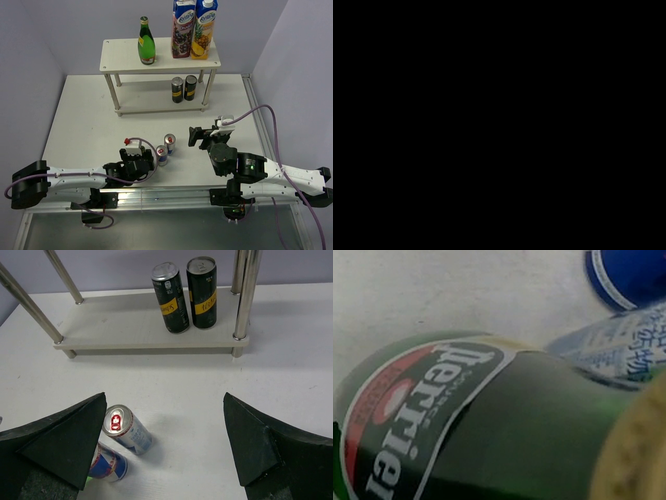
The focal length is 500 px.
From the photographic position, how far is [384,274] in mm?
205

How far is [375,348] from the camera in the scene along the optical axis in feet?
0.657

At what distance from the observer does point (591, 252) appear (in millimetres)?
228

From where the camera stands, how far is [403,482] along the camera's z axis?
0.100 metres

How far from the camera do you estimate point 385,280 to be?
205 mm

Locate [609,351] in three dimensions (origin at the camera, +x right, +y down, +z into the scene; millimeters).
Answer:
(34, -8, 164)

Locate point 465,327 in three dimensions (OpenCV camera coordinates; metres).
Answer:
(-0.015, -0.021, 0.215)

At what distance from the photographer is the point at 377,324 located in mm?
202

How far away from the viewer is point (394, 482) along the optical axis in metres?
0.103

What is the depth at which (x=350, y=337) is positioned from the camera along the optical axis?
0.197m

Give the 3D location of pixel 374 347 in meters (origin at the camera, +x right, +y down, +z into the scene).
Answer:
(-0.051, -0.011, 0.200)

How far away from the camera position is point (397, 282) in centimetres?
20.6
